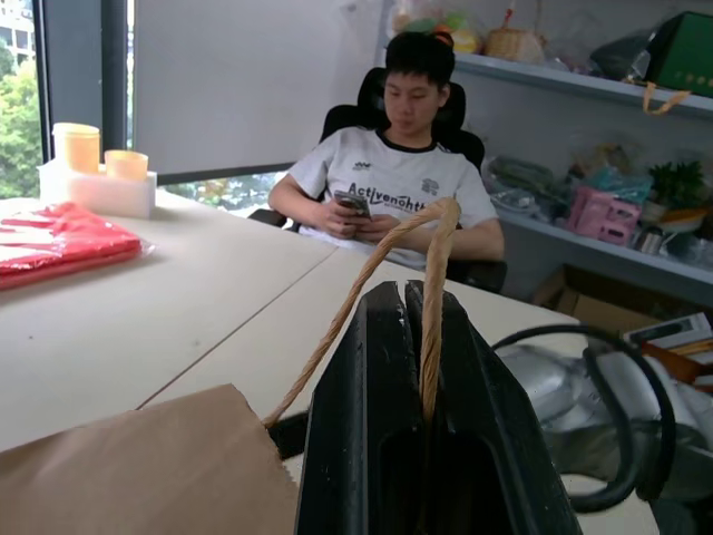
The additional distance from the camera to the point at column 87, row 253, beyond the point at column 505, row 378, is 43.8 cm.
The point at column 451, row 167 has a depth from the camera of 105.7 cm.
Of the point at column 452, row 389 and the point at column 547, row 362, the shallower in depth is the point at column 452, row 389.
The point at column 406, row 103 is at a depth of 100.6 cm.
